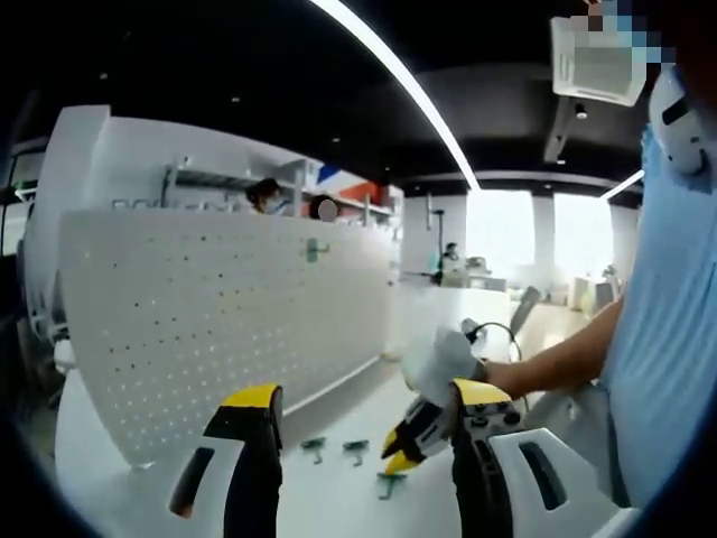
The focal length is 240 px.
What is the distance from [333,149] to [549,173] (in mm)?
4514

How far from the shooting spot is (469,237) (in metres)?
5.247

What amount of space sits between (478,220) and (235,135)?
5220 mm

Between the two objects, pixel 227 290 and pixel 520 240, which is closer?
pixel 227 290

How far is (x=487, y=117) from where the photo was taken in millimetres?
2482

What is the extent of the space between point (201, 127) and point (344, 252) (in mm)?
2846

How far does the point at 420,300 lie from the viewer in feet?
4.880

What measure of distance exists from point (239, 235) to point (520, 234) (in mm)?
5850

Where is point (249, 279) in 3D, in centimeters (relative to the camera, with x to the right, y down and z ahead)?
(-17.0, 0.8, 33.0)

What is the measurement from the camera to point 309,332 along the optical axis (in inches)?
17.46

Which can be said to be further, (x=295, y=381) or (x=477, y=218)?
(x=477, y=218)

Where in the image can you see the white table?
(335,510)

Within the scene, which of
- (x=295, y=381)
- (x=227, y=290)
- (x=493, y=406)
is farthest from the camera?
(x=295, y=381)

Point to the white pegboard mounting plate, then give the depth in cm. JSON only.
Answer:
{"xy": [224, 314], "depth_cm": 29.9}

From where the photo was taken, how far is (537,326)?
9.767 ft

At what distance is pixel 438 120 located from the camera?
7.438 ft

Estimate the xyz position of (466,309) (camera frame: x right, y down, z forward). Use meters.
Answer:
(0.586, 0.199, 1.251)

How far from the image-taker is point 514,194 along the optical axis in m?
4.661

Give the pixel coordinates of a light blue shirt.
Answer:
[671, 336]

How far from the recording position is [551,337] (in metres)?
2.483
